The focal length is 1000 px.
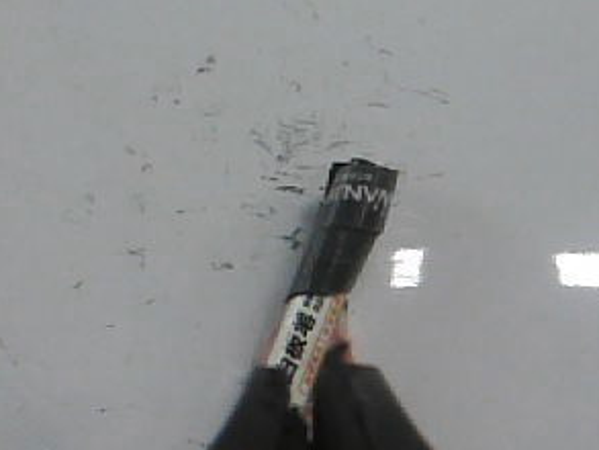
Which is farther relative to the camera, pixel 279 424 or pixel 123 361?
pixel 123 361

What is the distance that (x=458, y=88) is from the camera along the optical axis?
33.1 cm

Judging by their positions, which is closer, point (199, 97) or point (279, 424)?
point (279, 424)

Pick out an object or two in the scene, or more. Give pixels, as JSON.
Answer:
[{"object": "black marker", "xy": [340, 258]}]

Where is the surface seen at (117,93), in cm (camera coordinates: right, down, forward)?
(-6.0, -4.4, 33.4)

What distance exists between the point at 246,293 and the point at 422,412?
68 mm

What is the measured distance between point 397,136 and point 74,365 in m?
0.128

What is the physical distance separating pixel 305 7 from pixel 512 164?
86 mm

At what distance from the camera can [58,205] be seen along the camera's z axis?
330 mm

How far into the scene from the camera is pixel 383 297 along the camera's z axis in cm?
32.3

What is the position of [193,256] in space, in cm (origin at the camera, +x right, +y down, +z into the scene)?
(-3.5, 1.0, 32.7)

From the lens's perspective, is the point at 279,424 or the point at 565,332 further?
the point at 565,332

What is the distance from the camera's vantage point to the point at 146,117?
33.3cm

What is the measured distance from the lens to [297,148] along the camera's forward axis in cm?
33.0

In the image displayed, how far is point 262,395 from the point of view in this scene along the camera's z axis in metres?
0.115

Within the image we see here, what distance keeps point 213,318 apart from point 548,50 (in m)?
0.142

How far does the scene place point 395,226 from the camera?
32.6cm

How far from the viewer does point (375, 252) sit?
12.75 inches
